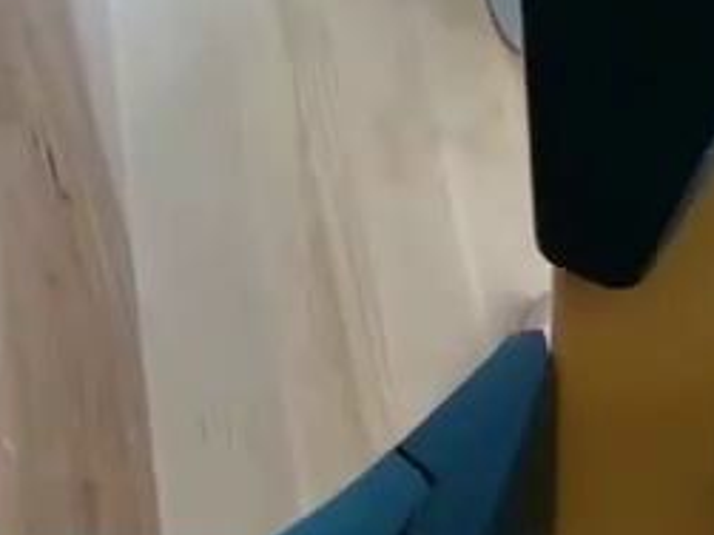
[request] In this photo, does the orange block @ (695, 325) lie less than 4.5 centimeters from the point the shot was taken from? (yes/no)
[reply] no
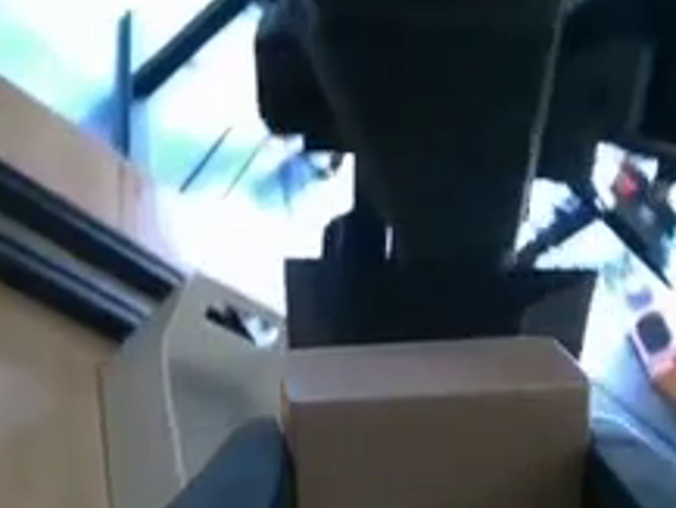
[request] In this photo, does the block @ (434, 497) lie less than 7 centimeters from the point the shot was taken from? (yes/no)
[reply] no
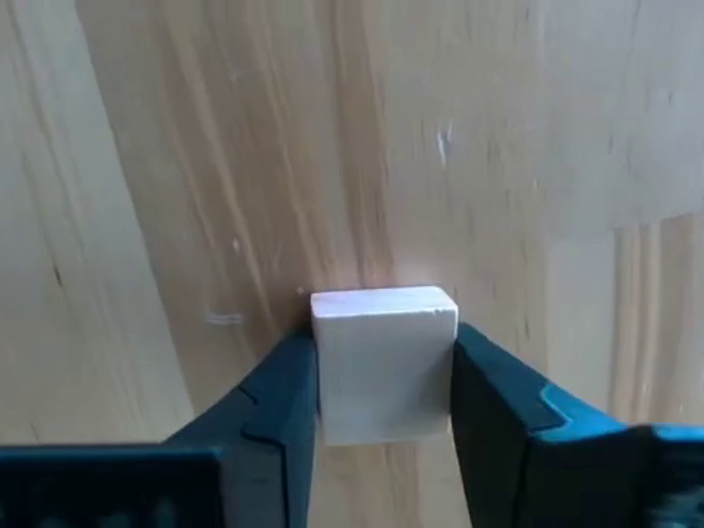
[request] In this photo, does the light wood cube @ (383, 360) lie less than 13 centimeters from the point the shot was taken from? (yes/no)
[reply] yes
